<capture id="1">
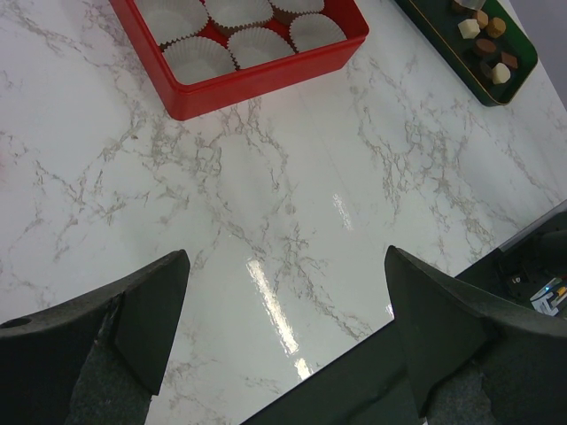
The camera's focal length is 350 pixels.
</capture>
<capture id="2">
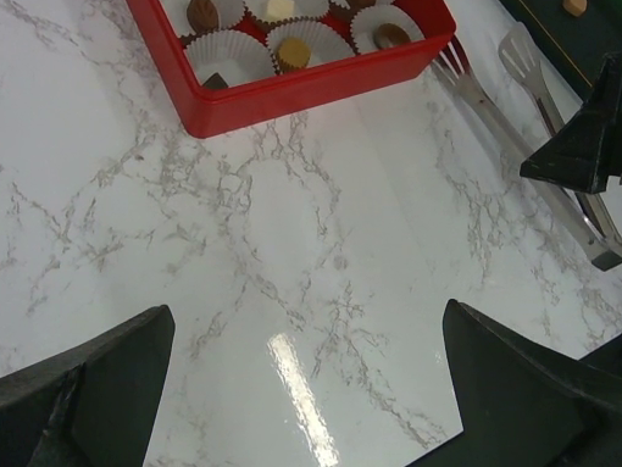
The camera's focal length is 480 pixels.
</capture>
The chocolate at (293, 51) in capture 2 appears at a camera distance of 16.2 in.
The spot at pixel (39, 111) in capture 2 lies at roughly 13.8 in from the camera.
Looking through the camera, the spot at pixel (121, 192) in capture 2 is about 13.9 in away.
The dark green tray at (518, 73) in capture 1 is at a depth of 23.0 in.
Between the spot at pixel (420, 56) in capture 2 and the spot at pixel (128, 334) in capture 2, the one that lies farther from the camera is the spot at pixel (420, 56) in capture 2.
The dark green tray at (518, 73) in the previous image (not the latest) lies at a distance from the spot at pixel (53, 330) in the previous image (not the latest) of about 28.6 in.
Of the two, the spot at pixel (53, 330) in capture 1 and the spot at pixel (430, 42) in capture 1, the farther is the spot at pixel (430, 42) in capture 1.
